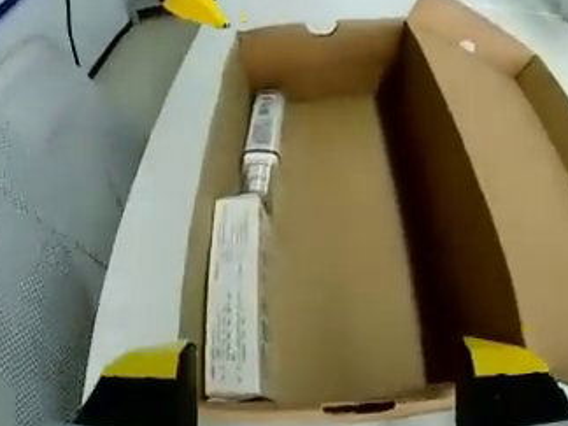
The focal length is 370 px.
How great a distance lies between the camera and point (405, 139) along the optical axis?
0.296m

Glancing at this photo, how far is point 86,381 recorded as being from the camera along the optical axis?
0.230 metres

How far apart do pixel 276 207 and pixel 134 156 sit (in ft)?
0.571

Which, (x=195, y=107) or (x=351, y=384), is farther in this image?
(x=195, y=107)

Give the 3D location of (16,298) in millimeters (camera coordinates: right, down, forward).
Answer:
(-224, 75, 243)

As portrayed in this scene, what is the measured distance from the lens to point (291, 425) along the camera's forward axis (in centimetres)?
20.3

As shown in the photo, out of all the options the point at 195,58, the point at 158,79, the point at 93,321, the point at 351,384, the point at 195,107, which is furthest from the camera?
the point at 158,79

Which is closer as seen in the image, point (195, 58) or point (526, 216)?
point (526, 216)

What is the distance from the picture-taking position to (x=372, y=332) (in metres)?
0.227

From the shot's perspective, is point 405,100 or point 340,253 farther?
point 405,100

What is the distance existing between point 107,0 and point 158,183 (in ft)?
7.446

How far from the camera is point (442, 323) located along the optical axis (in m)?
0.216

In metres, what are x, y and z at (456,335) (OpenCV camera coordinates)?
(0.102, 0.076, 0.197)

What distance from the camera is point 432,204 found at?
245mm

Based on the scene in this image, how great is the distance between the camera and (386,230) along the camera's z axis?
0.874ft

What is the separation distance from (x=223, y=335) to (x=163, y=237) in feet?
0.458

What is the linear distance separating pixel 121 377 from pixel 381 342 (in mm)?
175

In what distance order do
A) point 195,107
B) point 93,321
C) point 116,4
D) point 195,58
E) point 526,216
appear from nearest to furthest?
1. point 526,216
2. point 93,321
3. point 195,107
4. point 195,58
5. point 116,4

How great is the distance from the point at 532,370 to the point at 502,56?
341 millimetres

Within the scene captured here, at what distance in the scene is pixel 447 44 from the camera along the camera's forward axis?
0.279m

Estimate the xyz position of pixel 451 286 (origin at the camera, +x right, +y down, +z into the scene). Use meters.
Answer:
(0.103, 0.048, 0.210)

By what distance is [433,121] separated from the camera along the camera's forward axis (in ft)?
0.777

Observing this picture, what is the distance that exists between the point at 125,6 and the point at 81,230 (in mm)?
2438
